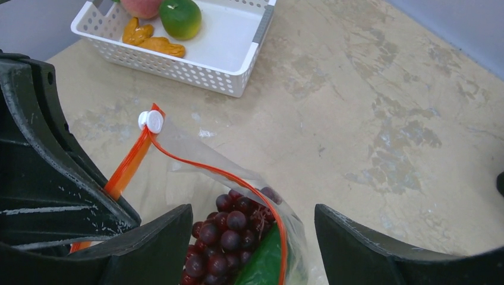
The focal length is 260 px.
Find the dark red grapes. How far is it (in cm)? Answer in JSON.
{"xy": [229, 234], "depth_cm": 26.4}
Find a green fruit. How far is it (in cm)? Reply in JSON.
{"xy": [181, 18], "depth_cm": 44.7}
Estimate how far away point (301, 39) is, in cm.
49.2
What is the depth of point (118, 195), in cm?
16.9
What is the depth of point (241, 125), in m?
0.433
